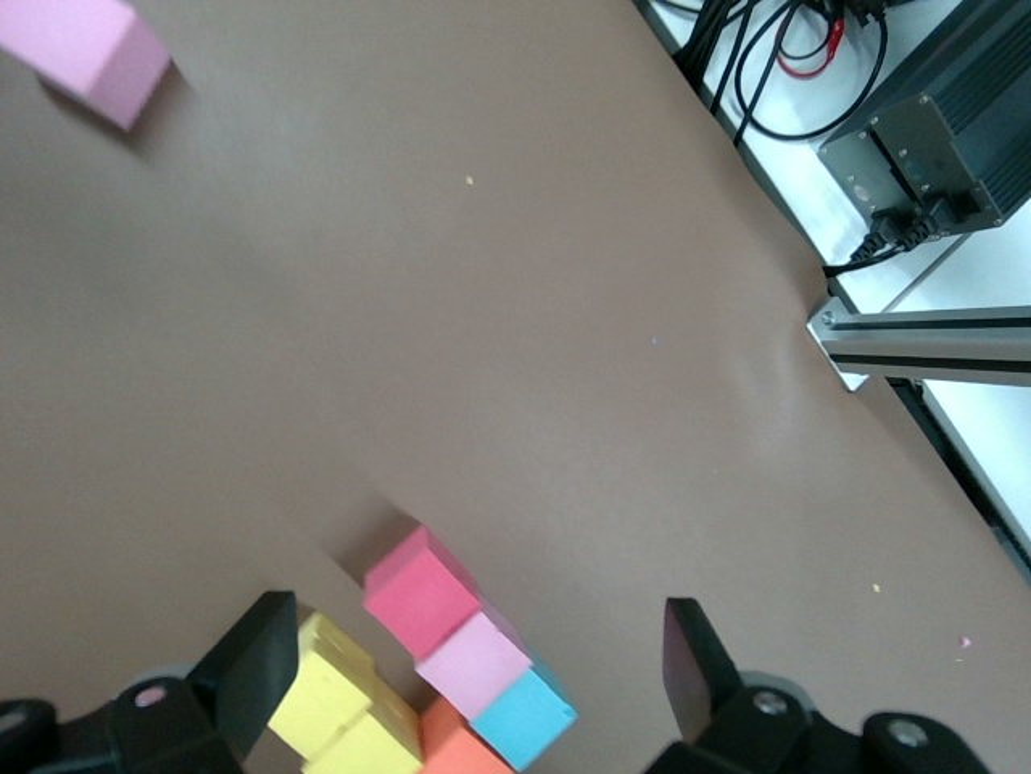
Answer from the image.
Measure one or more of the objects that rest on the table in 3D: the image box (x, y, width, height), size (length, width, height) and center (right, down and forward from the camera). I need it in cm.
hot pink cube: [364, 526, 116, 135]; [6.7, 6.6, 6.1]; [-7.0, 14.6, 46.6] cm

